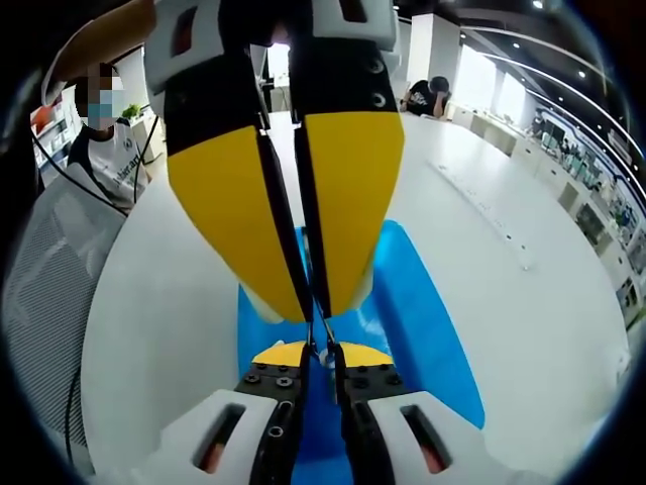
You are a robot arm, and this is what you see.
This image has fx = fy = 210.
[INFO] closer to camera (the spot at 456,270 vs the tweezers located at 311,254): the tweezers located at 311,254
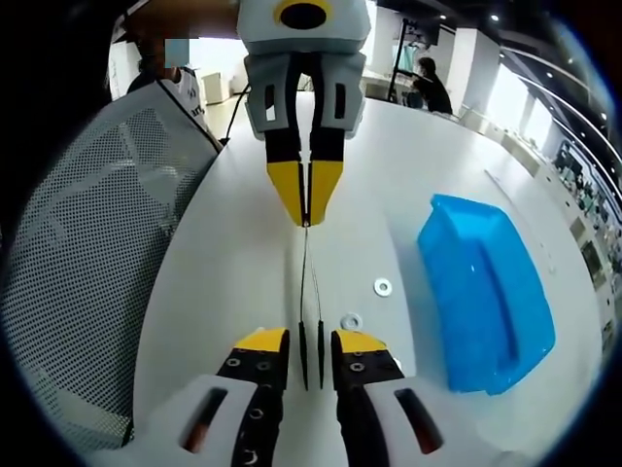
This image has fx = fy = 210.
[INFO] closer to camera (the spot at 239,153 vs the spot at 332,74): the spot at 332,74
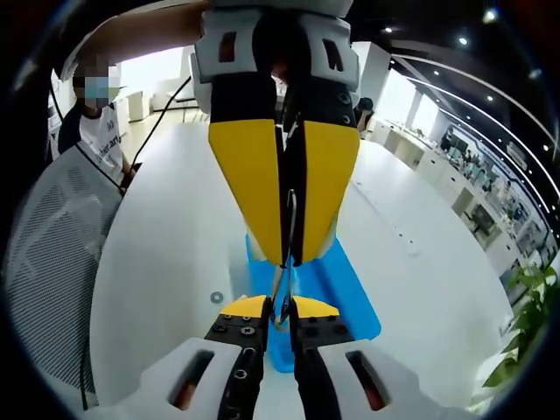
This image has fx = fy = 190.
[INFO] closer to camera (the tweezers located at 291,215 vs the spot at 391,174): the tweezers located at 291,215
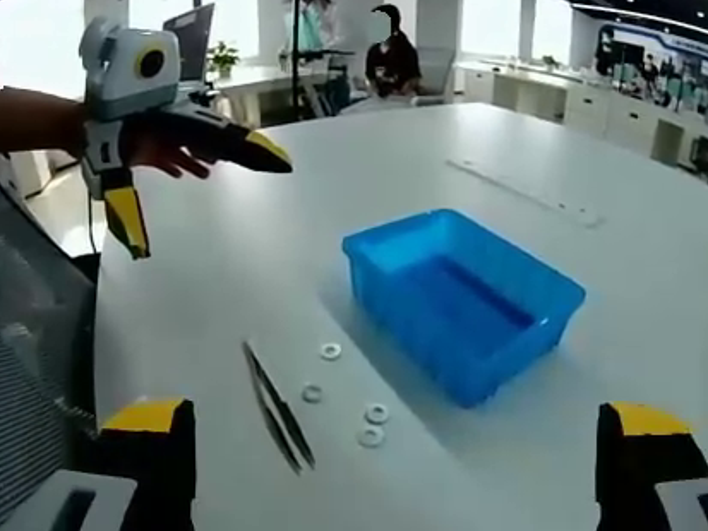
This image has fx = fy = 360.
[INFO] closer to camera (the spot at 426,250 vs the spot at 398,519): the spot at 398,519
